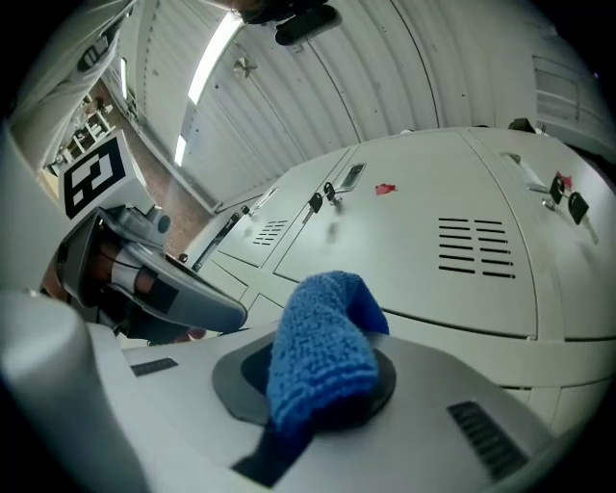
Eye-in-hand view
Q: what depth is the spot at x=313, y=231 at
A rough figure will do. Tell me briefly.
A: The spot at x=313, y=231 is at a depth of 0.20m.
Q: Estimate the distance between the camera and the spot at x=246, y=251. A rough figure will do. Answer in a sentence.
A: Along the camera's viewing axis, the spot at x=246, y=251 is 0.27m out.
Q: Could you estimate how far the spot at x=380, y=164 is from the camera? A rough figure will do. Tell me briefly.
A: The depth of the spot at x=380, y=164 is 0.24m.
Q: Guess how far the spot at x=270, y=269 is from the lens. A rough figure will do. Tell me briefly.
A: Measured from the camera, the spot at x=270, y=269 is 0.20m away.
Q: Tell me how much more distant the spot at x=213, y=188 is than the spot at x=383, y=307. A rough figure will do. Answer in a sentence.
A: In this image, the spot at x=213, y=188 is behind the spot at x=383, y=307 by roughly 3.03m.
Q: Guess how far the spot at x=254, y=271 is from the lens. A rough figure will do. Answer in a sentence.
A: The spot at x=254, y=271 has a depth from the camera of 0.21m.
